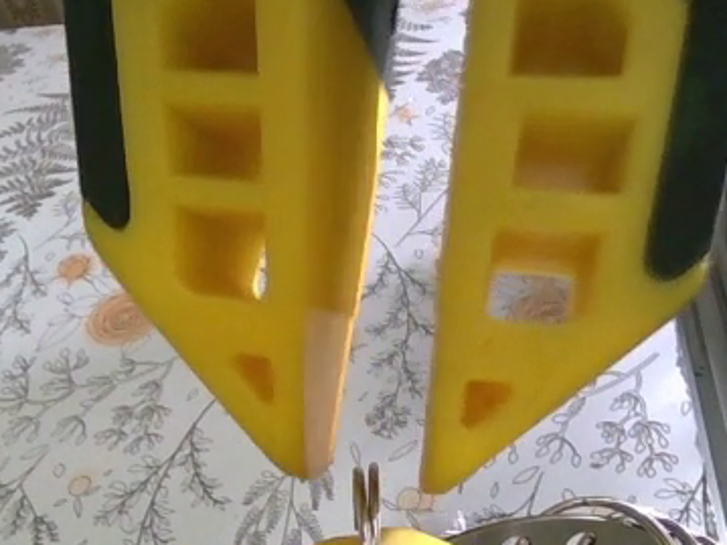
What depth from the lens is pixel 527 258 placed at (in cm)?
8.1

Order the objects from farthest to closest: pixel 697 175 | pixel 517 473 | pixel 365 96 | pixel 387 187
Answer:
1. pixel 387 187
2. pixel 517 473
3. pixel 365 96
4. pixel 697 175

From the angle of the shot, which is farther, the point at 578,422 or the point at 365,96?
the point at 578,422

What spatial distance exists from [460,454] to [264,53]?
0.05 meters

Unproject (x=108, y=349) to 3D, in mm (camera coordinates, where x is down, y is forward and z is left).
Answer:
(36, 369, 120)

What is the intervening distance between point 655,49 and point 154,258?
0.05 meters

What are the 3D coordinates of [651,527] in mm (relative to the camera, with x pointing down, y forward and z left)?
(80, 245, -90)

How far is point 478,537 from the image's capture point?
26.2 centimetres

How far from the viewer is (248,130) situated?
0.08m

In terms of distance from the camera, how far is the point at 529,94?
0.07 metres

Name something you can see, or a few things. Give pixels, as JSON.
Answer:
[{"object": "thin keyring", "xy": [365, 503]}]

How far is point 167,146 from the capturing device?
83mm

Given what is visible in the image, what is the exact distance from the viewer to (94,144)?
8.4 cm

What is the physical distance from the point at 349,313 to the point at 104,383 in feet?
0.91

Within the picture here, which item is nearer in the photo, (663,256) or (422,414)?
(663,256)

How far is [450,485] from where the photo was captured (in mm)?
88

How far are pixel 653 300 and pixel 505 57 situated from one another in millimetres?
28

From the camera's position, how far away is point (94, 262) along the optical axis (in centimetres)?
42.0
